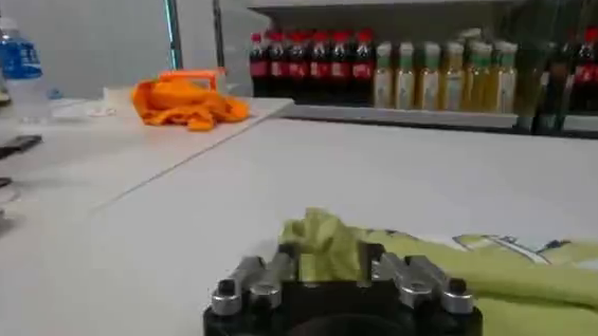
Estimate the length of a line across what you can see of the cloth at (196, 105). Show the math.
Physical span: about 23.9 cm
Edge pixels: (132, 97), (247, 112)
Apparent span = sqrt((247 - 132)^2 + (112 - 97)^2) = 116 px
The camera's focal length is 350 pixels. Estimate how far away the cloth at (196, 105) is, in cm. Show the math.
Depth = focal length * physical span / apparent span = 350 * 23.9 / 116 = 72.1 cm
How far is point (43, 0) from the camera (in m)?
1.997
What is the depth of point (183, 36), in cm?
188.5
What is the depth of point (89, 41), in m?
2.017
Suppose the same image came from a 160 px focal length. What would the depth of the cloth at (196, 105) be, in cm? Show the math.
Depth = focal length * physical span / apparent span = 160 * 23.9 / 116 = 33.0 cm
